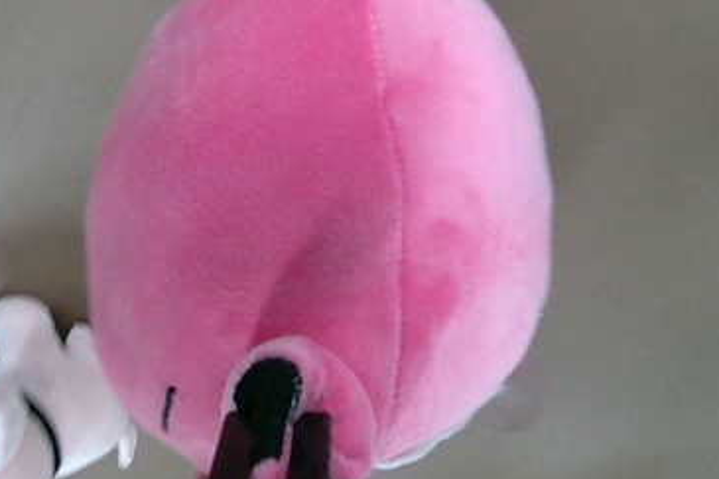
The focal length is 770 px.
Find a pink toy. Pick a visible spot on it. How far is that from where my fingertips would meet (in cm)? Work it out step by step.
Where the fingertips would meet: pixel (277, 452), depth: about 16.4 cm
Pink toy: pixel (320, 192), depth: about 17.8 cm
Ahead = object depth - fingertip depth = 17.8 - 16.4 = 1.4 cm
Right of the fingertips: about 0.9 cm
Down from the fingertips: about -5.6 cm
Straight-line distance = sqrt(ahead^2 + right^2 + down^2) = sqrt(1.4^2 + 0.9^2 + (-5.6)^2) = 5.8 cm
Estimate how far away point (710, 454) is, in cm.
64.5
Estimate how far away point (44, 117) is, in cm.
45.8
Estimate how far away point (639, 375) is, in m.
0.60
